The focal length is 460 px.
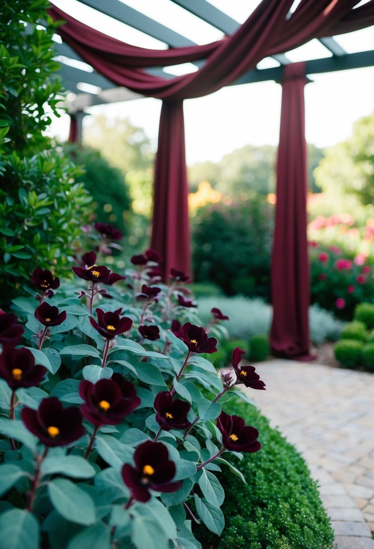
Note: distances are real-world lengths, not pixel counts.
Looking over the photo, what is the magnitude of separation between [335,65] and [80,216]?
3.50 metres

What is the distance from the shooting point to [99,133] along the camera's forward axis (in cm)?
3288

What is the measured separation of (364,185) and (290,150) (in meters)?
14.1

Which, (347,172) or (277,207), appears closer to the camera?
(277,207)

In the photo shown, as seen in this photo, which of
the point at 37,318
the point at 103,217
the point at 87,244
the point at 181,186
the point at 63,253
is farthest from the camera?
the point at 103,217

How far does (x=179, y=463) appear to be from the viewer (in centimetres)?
102

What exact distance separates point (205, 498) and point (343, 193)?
18547 millimetres

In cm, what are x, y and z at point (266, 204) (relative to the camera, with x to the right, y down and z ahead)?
(145, -127, 841)

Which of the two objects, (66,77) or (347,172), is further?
(347,172)

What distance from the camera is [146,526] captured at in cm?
77

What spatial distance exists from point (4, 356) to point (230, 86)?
481cm

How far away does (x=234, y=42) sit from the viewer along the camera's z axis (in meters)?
3.50

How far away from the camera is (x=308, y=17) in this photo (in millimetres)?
3119

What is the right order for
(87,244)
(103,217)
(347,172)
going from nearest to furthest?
(87,244) < (103,217) < (347,172)

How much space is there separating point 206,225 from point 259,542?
676 cm

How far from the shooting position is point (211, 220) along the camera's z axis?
26.4ft

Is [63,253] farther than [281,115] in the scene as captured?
No

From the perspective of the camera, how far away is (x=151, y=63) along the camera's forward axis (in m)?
4.00

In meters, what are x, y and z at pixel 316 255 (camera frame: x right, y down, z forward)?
(1.99, -0.30, 7.11)

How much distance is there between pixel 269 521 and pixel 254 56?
308cm

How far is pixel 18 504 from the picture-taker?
1035 millimetres

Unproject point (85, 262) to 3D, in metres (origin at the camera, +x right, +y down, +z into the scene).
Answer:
(-0.37, -0.05, 1.69)

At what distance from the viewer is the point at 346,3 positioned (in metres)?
2.95
